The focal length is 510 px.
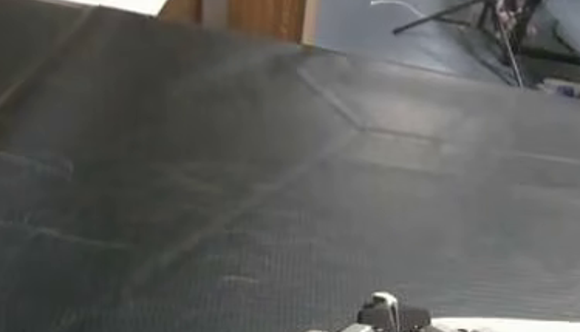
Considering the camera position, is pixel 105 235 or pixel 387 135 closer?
pixel 105 235

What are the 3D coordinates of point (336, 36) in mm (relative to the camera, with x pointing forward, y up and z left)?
(2156, 542, -201)

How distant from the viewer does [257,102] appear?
12.98 inches

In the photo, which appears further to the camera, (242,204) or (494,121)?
(494,121)

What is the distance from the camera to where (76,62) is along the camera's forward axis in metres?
0.34

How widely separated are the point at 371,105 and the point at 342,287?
0.495 ft

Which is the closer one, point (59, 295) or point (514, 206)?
point (59, 295)

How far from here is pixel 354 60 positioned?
382 millimetres

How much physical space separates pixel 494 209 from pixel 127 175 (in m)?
0.20

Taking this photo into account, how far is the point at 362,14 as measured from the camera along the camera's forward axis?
7.686 ft

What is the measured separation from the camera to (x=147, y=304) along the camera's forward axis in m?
0.21

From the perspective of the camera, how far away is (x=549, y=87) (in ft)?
6.59

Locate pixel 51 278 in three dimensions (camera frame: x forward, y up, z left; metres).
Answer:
(0.221, -0.046, 0.095)

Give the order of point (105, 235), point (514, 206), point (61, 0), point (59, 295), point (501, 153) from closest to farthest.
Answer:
point (59, 295), point (105, 235), point (514, 206), point (501, 153), point (61, 0)

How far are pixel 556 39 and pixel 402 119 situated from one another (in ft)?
8.53

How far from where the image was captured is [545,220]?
0.912 feet

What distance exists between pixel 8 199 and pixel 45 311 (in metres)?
0.07

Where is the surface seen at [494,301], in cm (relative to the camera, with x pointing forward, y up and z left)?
(23.1, -6.6, -9.9)

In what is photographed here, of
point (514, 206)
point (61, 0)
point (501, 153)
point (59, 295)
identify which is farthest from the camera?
point (61, 0)

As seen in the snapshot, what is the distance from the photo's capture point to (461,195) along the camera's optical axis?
0.939ft

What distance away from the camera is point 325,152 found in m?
0.30

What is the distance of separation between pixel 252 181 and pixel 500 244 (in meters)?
0.14

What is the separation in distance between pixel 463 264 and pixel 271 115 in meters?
0.15
